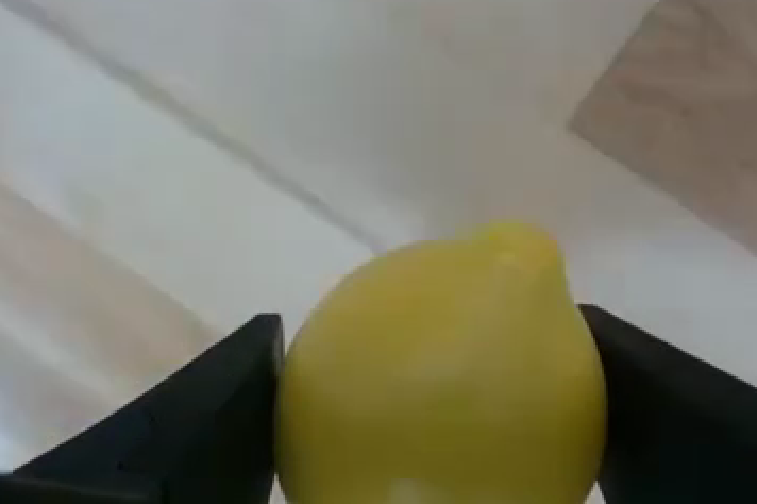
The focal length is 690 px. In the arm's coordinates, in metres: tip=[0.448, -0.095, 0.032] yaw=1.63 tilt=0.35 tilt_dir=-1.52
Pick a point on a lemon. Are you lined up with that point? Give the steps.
Lemon: at (439, 407)
Going straight down, the gripper lands at: (423, 341)
Offset right in the picture ≈ 0.010 m
Offset up in the picture ≈ 0.008 m (as if seen from straight overhead; perspective puts the point's pixel below the landing spot)
Picture right, in the arm's axes = (cos(yaw), sin(yaw)) = (cos(1.63), sin(1.63)) = (-0.059, 0.998)
Picture up, in the arm's axes = (-sin(yaw), cos(yaw)) = (-0.998, -0.059)
Move = offset right × picture right + offset up × picture up = 0.010 × (-0.059, 0.998) + 0.008 × (-0.998, -0.059) = (-0.009, 0.010) m
Goal = tip + move = (0.448, -0.095) + (-0.009, 0.010) = (0.439, -0.085) m
Length of the move = √((-0.009)² + 0.010²) = 0.013 m
Lined up (within 0.02 m)? 0.013 < 0.02, so yes
